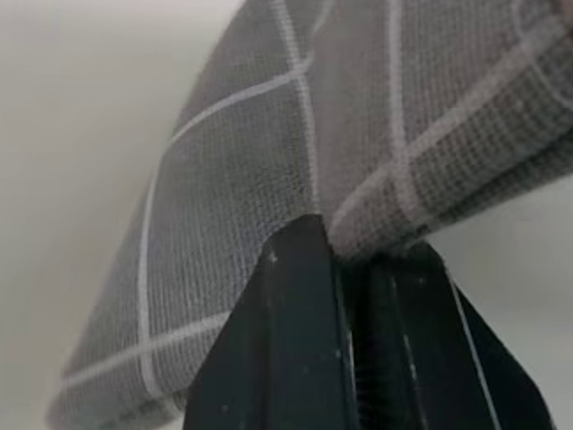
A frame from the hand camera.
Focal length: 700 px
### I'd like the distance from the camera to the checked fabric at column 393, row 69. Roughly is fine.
79 mm

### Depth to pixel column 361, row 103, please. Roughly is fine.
85 mm

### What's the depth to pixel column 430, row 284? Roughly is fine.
71 mm

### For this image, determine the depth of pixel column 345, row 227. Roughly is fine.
77 mm

